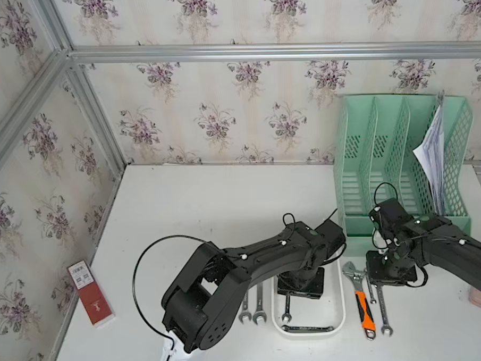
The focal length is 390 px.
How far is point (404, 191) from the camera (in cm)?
115.9
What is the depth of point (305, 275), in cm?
79.3
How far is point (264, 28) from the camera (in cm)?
95.3
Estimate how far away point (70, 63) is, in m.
0.948
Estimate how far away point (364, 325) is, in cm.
89.5
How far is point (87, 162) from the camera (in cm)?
109.7
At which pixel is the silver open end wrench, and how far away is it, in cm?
(386, 327), 89.4 cm
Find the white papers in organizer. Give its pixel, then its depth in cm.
(430, 150), 88.3 cm
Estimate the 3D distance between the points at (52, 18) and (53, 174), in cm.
35.7
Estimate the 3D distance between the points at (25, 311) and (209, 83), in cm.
69.6
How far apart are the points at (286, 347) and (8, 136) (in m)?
0.704
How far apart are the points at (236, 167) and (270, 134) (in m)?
0.162
